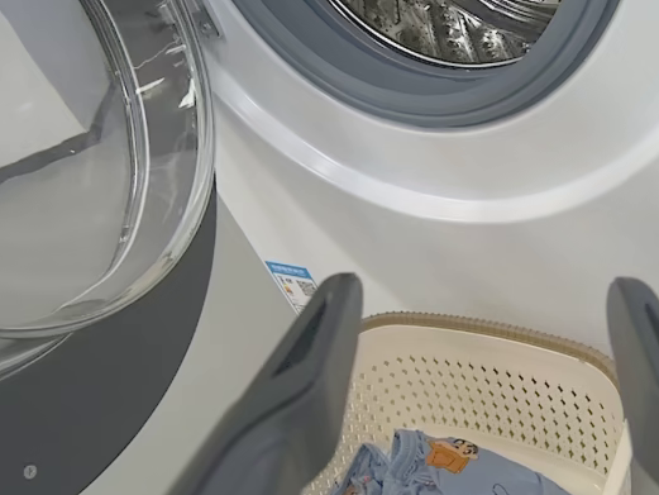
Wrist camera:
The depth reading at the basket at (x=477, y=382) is 54.0 cm.
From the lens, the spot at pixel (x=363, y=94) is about 46.3 cm away.
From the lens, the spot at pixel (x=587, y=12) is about 31.6 cm away.
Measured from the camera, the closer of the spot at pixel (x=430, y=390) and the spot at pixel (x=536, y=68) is the spot at pixel (x=536, y=68).
